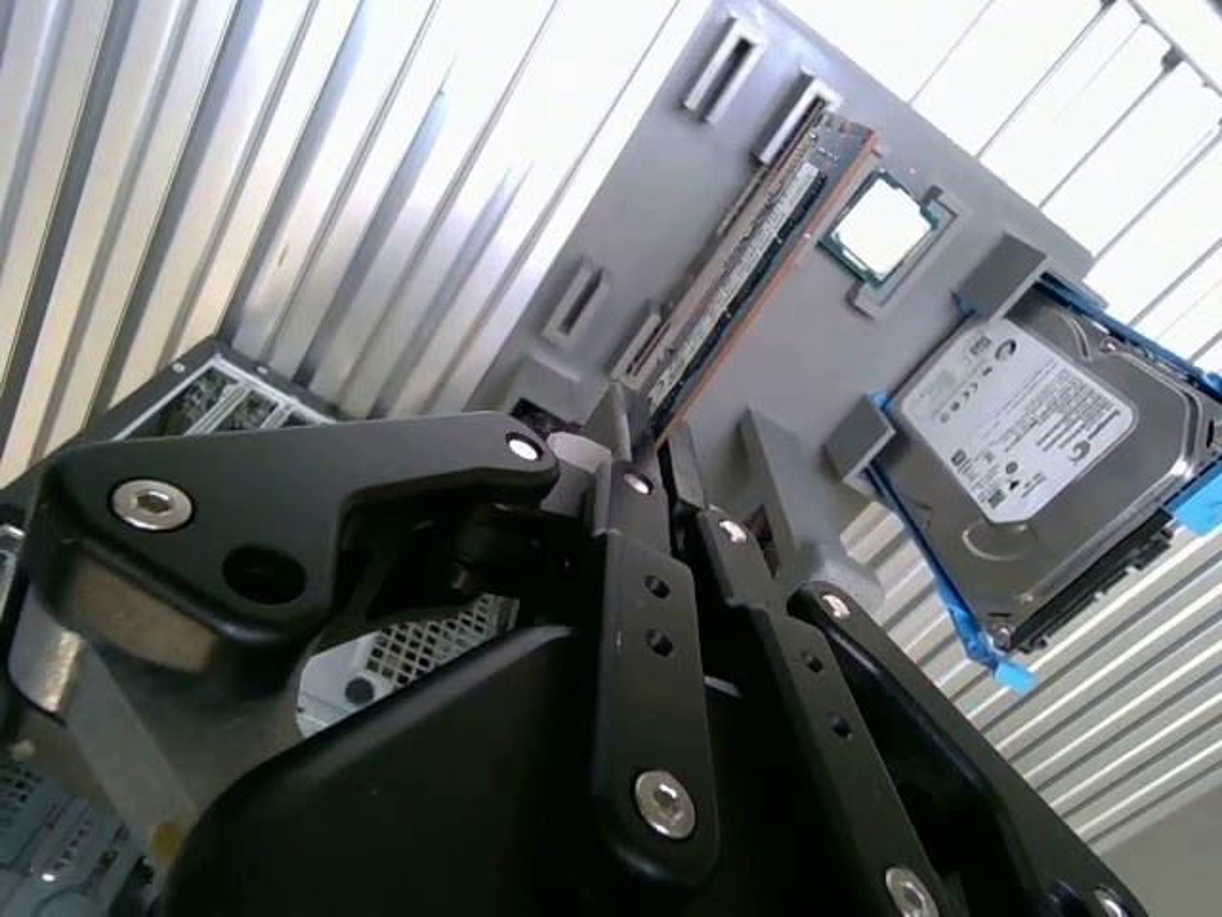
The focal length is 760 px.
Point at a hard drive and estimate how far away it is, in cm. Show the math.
Position in the image: (1037, 467)
Opposite edges: (924, 548), (1167, 356)
Span in pixels = √((1167 - 924)² + (548 - 356)²) = 310 px
Real span ≈ 10.6 cm
Depth = focal length × real span / span in pixels = 760 × 10.6 / 310 = 26.0 cm
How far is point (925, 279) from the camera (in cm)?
34.1
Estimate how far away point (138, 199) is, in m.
0.33
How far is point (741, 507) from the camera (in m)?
0.40
